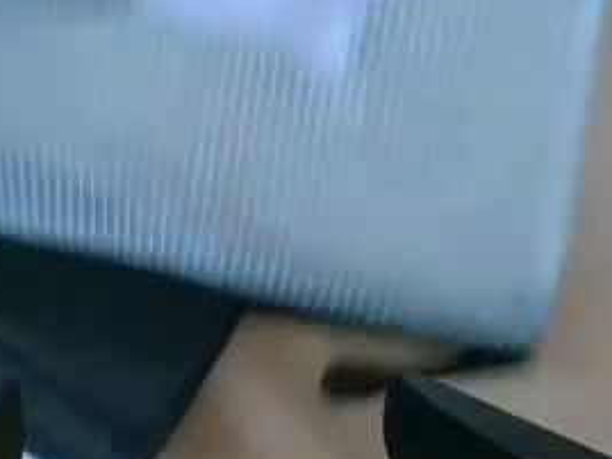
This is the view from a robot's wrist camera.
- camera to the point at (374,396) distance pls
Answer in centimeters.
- The camera is 24.3 cm from the point at (374,396).
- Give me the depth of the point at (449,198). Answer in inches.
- Around 9.3 in.
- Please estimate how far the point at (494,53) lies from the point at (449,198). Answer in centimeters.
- ~4.3 cm
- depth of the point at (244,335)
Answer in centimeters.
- About 24.5 cm from the camera.
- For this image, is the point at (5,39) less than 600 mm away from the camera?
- yes
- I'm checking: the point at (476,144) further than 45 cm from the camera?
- no
